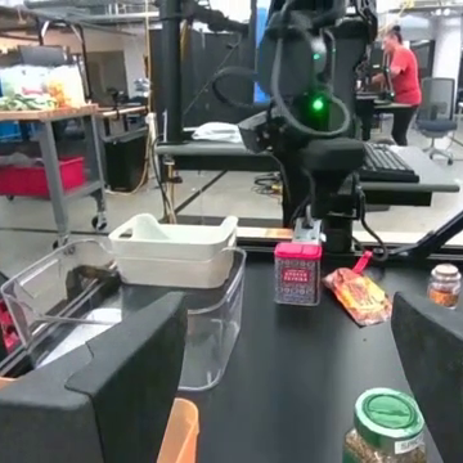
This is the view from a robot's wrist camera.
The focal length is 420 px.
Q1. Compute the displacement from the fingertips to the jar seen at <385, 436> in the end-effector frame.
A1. right 7.2 cm, down 15.2 cm, forward 10.5 cm

